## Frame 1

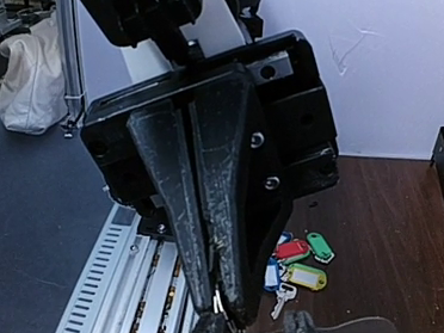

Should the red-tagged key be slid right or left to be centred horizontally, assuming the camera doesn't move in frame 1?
left
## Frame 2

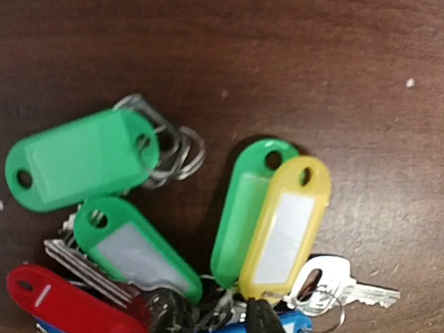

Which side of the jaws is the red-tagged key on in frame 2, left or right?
left
